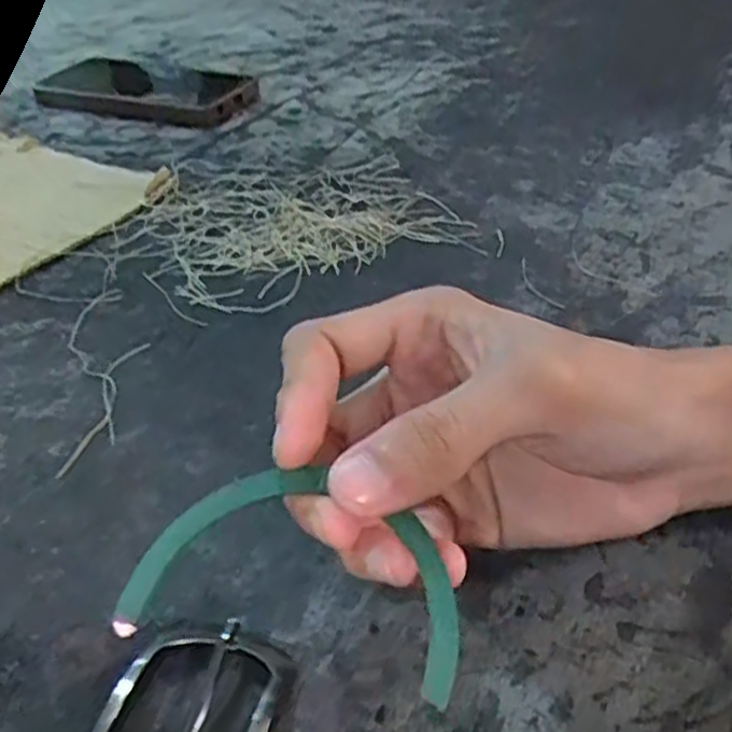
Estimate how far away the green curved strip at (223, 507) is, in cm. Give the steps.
Edge pixels: (131, 574), (459, 657)
Physical size across the line of sight ≈ 8.1 cm
Size in pixels = √((459 − 131)² + (657 − 574)²) = 338 px
Focal length ≈ 800 px
Distance = focal length × physical size / size in pixels = 800 × 8.1 / 338 = 19.2 cm
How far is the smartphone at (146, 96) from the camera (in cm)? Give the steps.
Edge pixels: (40, 80), (249, 106)
Physical size across the line of sight ≈ 15.9 cm
Size in pixels = √((249 − 40)² + (106 − 80)²) = 211 px
Distance = focal length × physical size / size in pixels = 800 × 15.9 / 211 = 60.3 cm
